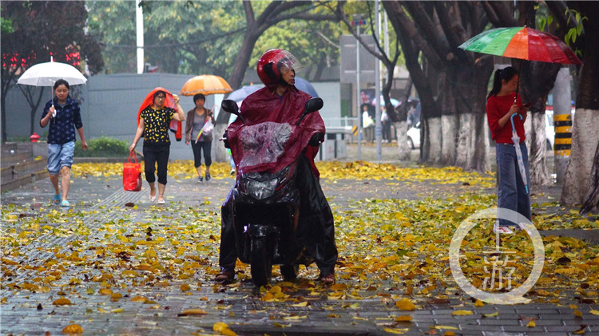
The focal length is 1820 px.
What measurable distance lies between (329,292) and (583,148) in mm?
12332

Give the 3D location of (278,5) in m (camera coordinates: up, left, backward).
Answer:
(5.71, 0.74, -63.81)

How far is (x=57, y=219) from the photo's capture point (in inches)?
922

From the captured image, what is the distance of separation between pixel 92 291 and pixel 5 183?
2043cm

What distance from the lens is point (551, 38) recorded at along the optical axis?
62.5ft

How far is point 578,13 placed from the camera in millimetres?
22878

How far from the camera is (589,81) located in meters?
24.8

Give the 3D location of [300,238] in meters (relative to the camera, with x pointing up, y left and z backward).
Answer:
(-0.52, -0.01, -13.57)

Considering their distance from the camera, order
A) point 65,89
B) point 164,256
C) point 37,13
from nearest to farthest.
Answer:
point 164,256
point 65,89
point 37,13

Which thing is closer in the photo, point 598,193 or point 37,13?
point 598,193

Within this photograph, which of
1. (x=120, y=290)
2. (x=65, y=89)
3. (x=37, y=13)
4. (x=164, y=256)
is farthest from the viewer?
(x=37, y=13)

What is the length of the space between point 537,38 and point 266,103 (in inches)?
216

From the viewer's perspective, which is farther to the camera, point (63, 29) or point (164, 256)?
point (63, 29)

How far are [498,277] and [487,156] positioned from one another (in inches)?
1257

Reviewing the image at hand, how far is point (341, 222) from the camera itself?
2289 centimetres

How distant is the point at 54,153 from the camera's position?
88.1 ft

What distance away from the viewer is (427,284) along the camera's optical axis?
542 inches

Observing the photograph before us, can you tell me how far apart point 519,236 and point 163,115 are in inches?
398

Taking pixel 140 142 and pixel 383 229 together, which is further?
pixel 140 142

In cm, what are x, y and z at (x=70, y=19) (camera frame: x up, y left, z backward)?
(486, 749, -5955)

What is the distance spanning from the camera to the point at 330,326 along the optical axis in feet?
35.6

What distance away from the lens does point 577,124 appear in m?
25.1

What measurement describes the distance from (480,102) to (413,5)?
3.32 m
